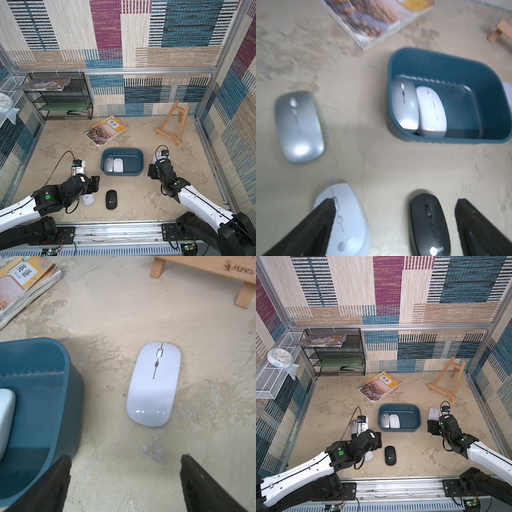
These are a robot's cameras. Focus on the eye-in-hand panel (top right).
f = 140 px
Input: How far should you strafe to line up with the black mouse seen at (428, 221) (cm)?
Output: That's 4.6 centimeters right.
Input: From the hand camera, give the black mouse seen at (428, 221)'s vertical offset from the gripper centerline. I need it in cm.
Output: Should be 12.9 centimeters down.
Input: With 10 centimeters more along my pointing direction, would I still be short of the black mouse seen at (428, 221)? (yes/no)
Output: no
